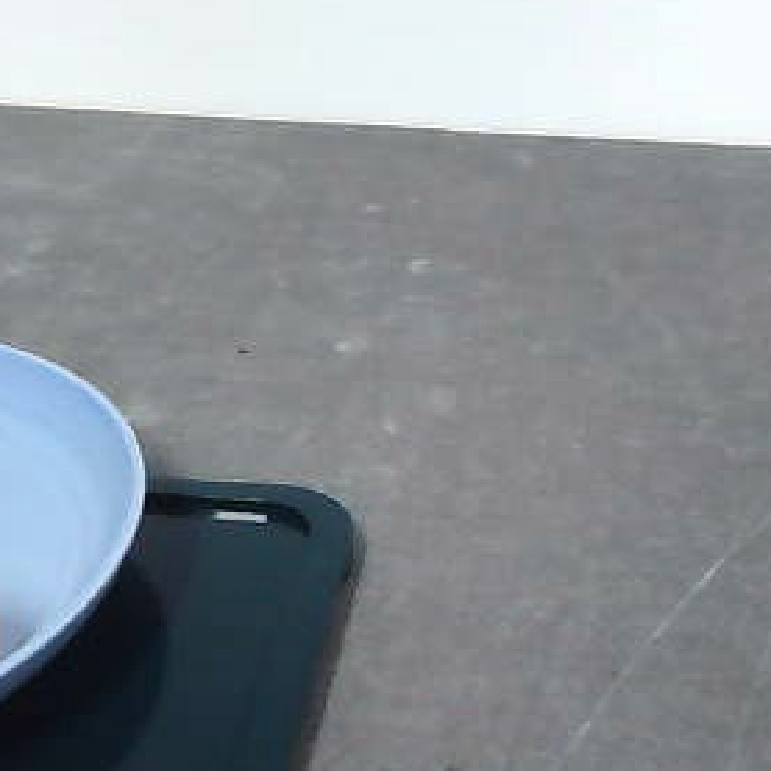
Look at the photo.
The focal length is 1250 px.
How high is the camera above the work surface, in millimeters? It's 209 mm up.
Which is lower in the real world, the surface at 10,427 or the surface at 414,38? It's the surface at 10,427.
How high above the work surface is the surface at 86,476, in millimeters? It's 19 mm up.
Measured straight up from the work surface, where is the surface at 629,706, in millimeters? It's 0 mm up.
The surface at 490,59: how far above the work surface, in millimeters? Its height is 41 mm.
